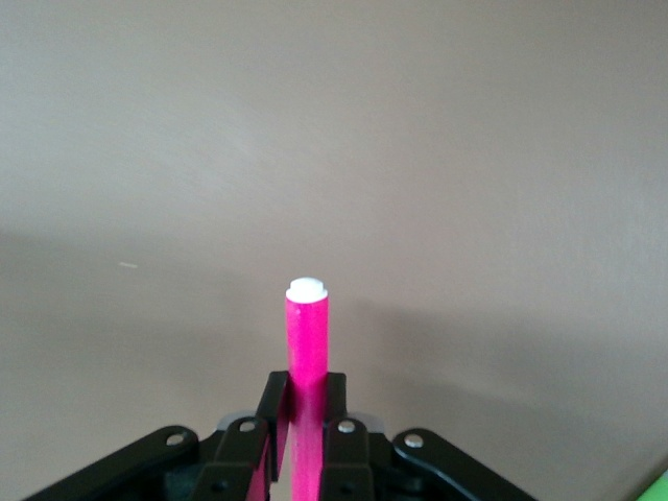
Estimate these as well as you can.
What distance separates point 283,81 from the camera?
Answer: about 24.1 cm
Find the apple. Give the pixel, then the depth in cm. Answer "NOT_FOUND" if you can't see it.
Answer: NOT_FOUND
Would you say point 626,328 sits under 13 cm away from the camera?
Answer: no
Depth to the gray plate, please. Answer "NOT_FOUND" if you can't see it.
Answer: NOT_FOUND
Point to a pink pen, then give the depth in cm. Answer "NOT_FOUND" if you can't see it.
Answer: 305,356, 14.8 cm
